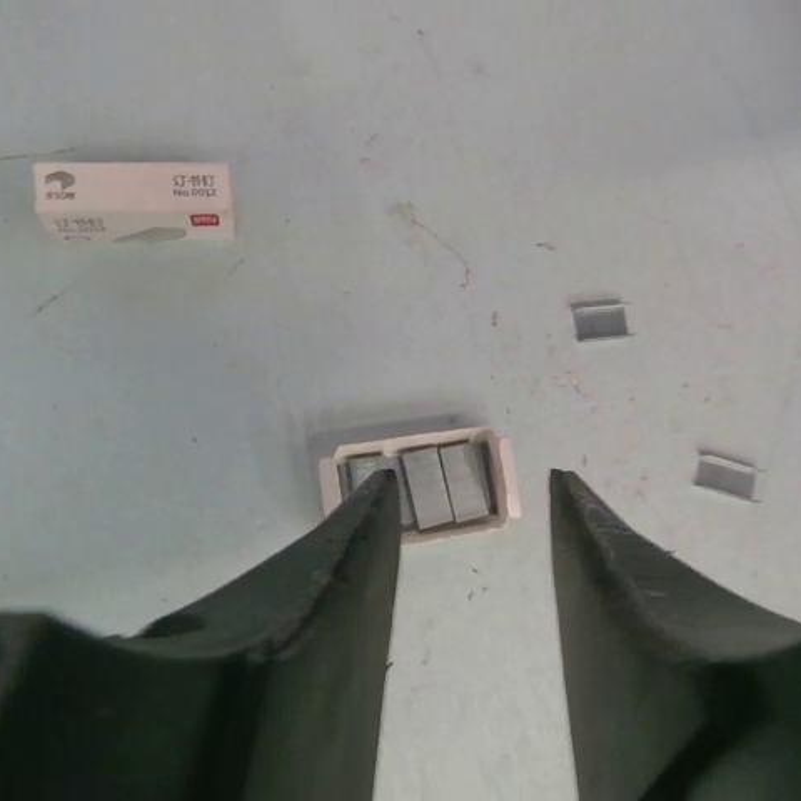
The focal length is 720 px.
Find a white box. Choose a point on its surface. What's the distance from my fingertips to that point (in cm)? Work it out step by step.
Where the fingertips would meet: at (473, 489), depth ≈ 14.9 cm
White box: at (146, 201), depth ≈ 21.4 cm
Forward = object depth - fingertip depth = 21.4 - 14.9 = 6.5 cm
Right of the fingertips ≈ -9.9 cm
Down from the fingertips ≈ -7.8 cm
Distance = √(forward² + right² + down²) = √(6.5² + (-9.9)² + (-7.8)²) = 14.2 cm
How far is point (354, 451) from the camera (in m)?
0.240
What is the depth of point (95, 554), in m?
0.221
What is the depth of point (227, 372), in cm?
24.1
